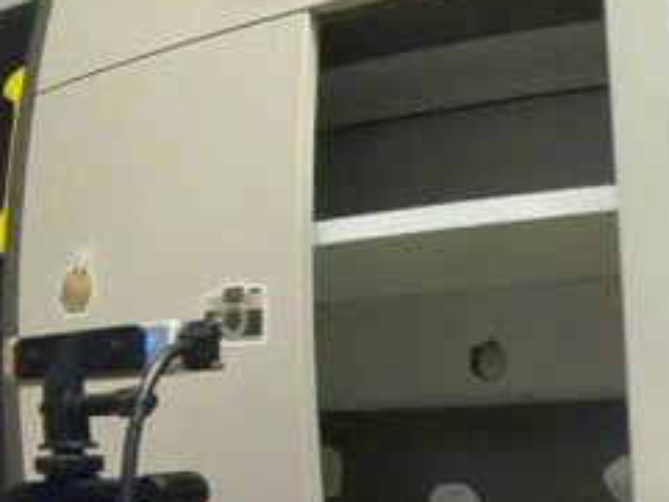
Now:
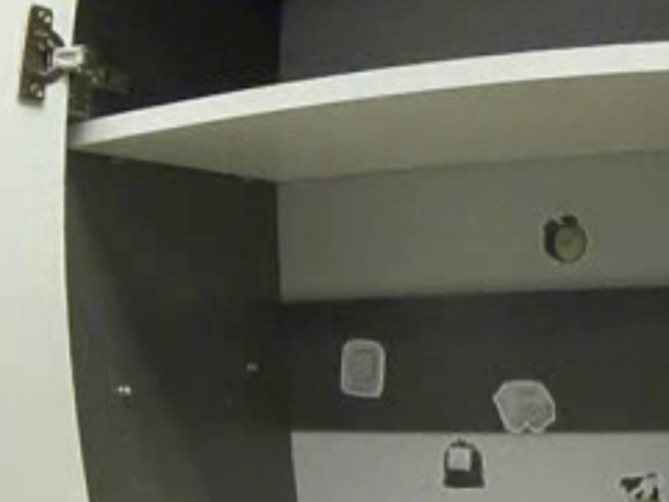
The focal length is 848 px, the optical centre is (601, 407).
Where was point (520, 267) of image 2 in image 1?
[451, 385]
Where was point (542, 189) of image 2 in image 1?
[470, 317]
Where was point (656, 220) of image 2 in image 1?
[562, 342]
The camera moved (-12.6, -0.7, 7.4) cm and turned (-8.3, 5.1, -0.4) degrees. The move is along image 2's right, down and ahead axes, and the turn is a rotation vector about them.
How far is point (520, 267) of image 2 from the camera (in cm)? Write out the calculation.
In image 1: (451, 385)
Lens distortion: too large to triangulate
Estimated depth ~ 59.3 cm
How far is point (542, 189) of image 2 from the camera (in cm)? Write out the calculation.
In image 1: (470, 317)
Lens distortion: too large to triangulate
Estimated depth ~ 57.9 cm
